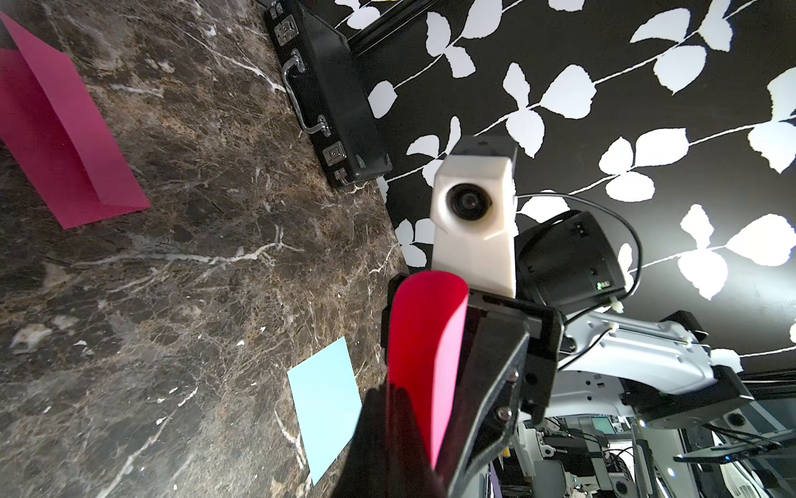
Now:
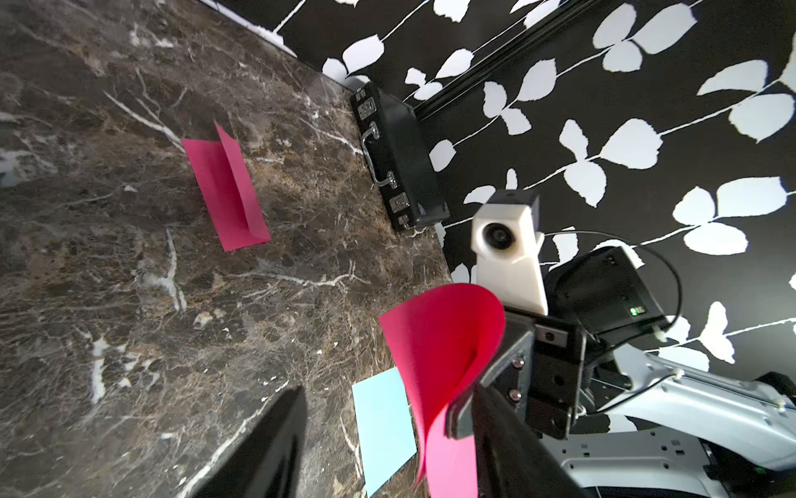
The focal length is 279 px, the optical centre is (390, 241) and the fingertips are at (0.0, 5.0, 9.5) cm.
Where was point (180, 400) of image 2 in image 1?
[1, 463]
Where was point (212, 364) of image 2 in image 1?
[58, 397]
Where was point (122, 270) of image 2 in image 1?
out of view
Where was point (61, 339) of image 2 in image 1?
out of view
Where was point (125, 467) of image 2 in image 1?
out of view
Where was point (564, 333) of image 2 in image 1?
[538, 320]
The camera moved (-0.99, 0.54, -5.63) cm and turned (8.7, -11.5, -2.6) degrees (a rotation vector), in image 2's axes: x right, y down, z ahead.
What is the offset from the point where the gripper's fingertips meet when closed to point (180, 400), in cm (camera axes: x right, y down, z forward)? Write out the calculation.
In image 1: (1, 463)
Lens distortion: small, but non-square pixels can throw off triangulation
Depth by eye ≈ 21.9 cm
Right of the camera ≈ -16.5 cm
Down from the camera ≈ 11.7 cm
Offset = (right, down, depth) - fingertips = (-16.5, 11.7, 21.9) - (0.0, 5.0, 9.5) = (-16.5, 6.7, 12.4) cm
Is that point where the fingertips would close? no
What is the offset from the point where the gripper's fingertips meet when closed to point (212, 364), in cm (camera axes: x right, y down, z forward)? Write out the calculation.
In image 1: (58, 397)
Lens distortion: small
With the camera's turn undone = (58, 397) rotated by (-8.7, 11.5, 2.6) degrees = (142, 407)
Parallax in x = 142 - 212 = -70 px
Pixels from centre = 142 - 390 = -248 px
Depth = (focal length * move right - pixels from centre * move ahead) / parallax = (279 * (-0.99) - (-248) * (-5.63)) / (-70) = (-276.21 - 1396.24) / (-70) = -1672.45 / (-70) = 23.9 cm
Right of the camera ≈ -15.3 cm
Down from the camera ≈ 9.9 cm
Offset = (right, down, depth) - fingertips = (-15.3, 9.9, 23.9) - (0.0, 5.0, 9.5) = (-15.3, 4.9, 14.4) cm
Is that point where the fingertips would close? no
